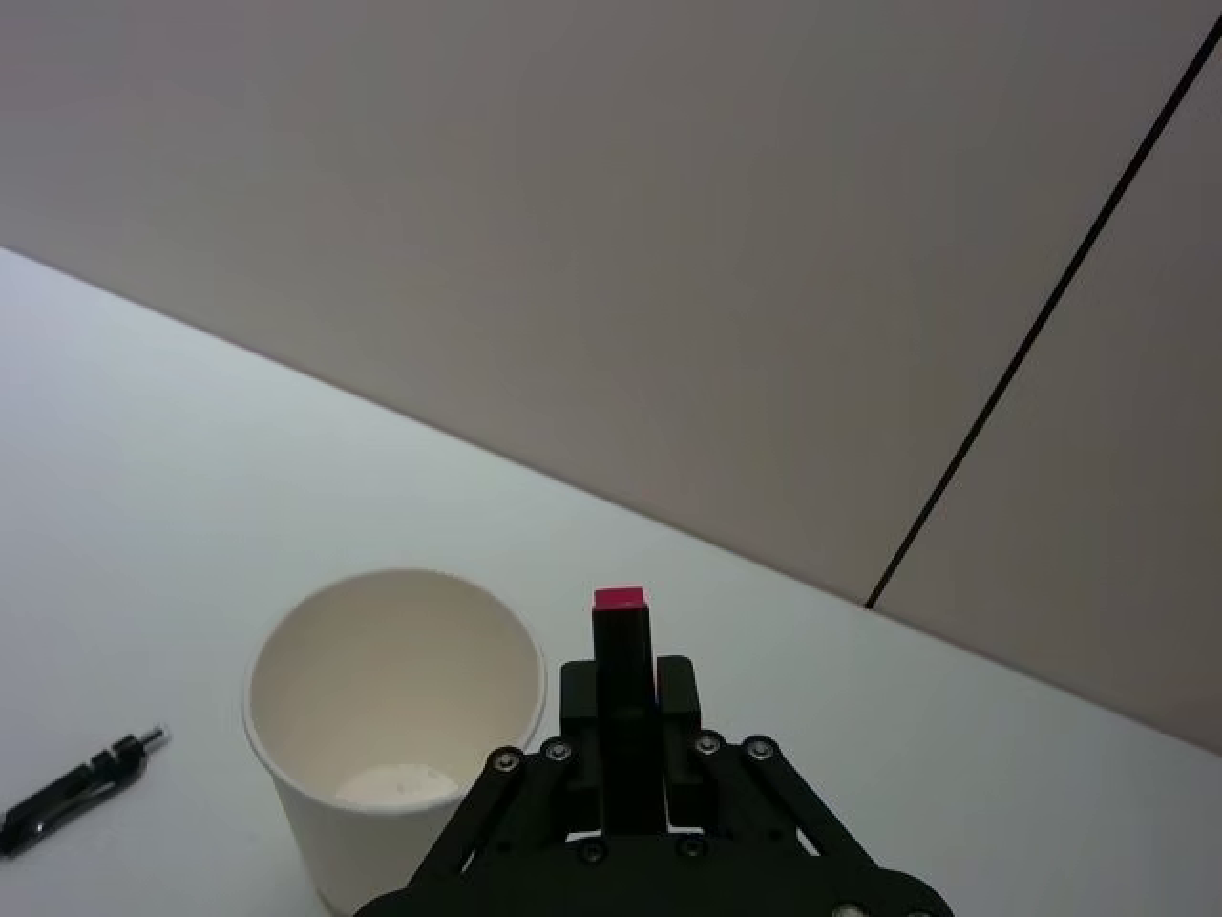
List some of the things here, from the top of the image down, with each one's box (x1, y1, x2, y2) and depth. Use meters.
1. white cup: [242, 569, 546, 915]; 0.286 m
2. black pen: [0, 726, 168, 858]; 0.290 m

